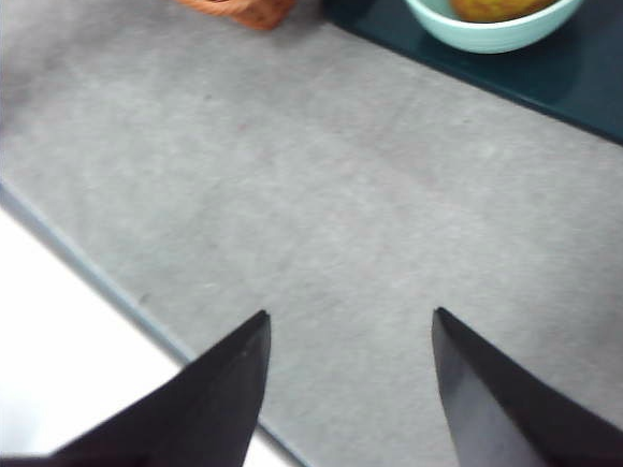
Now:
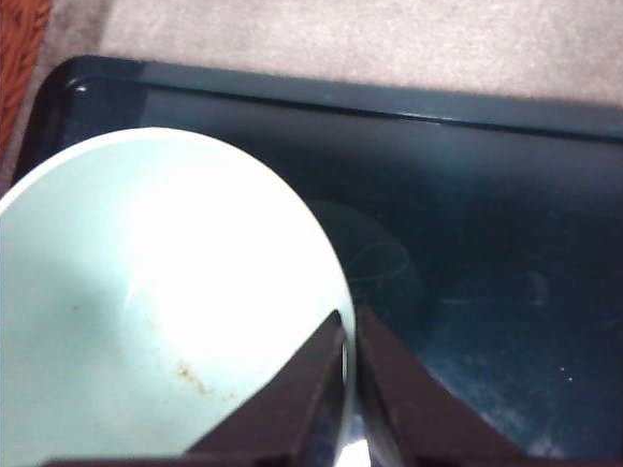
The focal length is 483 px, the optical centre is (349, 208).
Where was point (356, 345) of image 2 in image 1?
on the gripper
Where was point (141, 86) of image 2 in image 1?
out of view
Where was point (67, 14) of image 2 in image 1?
out of view
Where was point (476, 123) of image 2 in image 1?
out of view
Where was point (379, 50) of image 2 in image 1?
out of view
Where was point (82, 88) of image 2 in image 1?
out of view
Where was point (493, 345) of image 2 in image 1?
out of view
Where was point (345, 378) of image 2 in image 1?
on the gripper
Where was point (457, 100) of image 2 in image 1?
out of view
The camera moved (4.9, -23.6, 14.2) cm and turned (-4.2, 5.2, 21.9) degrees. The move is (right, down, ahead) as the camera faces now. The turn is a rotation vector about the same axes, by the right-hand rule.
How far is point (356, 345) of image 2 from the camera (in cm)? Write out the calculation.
Match in image 1: it moves with the camera, so can't triangulate
Depth by eye ≈ 10.9 cm
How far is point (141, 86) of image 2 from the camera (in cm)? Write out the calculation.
Match in image 1: out of view, so can't triangulate
Depth by eye ≈ 21.1 cm
